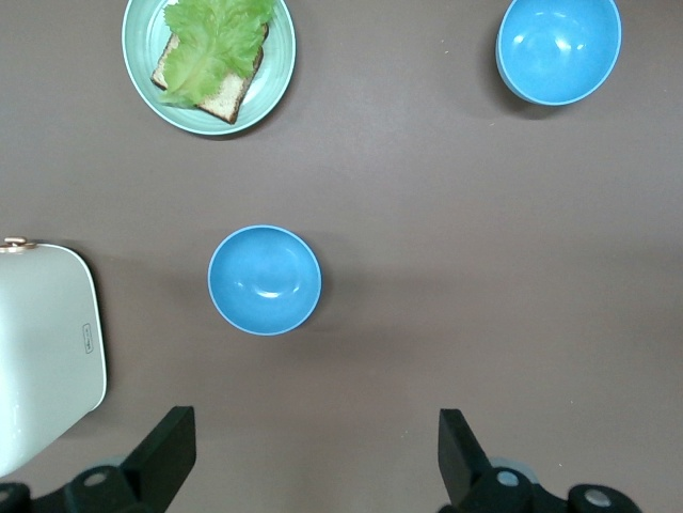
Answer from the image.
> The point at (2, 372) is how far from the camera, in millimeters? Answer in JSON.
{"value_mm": 392}
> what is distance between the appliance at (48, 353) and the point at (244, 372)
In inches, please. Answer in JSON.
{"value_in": 9.0}
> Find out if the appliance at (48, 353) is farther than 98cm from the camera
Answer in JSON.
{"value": false}
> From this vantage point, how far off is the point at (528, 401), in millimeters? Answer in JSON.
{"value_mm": 577}
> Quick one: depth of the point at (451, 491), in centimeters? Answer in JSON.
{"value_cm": 12.8}
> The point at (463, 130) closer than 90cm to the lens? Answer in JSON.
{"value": true}
